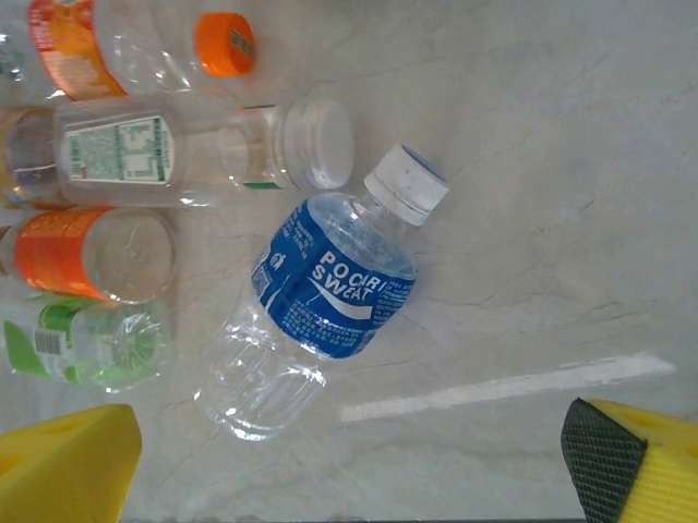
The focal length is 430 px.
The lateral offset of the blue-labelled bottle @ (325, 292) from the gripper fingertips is 0.9cm left.
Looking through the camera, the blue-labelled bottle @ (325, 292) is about 17.2cm away.
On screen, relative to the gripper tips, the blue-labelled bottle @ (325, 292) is higher.
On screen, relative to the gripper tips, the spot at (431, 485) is lower.
